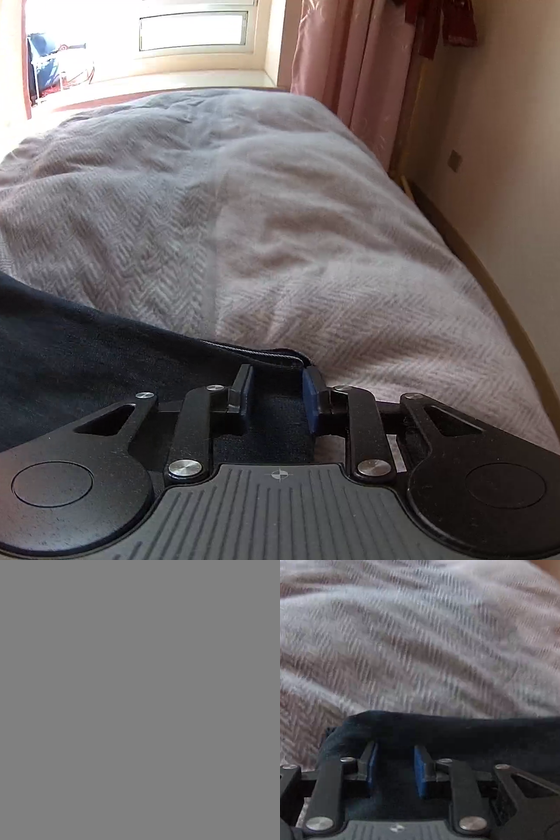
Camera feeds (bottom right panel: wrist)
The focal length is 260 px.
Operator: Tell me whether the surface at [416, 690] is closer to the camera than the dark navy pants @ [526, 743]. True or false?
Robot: false
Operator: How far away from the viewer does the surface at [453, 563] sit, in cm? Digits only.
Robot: 38.9
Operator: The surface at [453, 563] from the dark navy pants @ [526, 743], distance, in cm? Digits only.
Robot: 33.2
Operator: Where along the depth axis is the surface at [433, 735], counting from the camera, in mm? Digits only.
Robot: 167
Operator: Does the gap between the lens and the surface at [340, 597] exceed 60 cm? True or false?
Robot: false
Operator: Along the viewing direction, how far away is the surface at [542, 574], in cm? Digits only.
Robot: 39.6
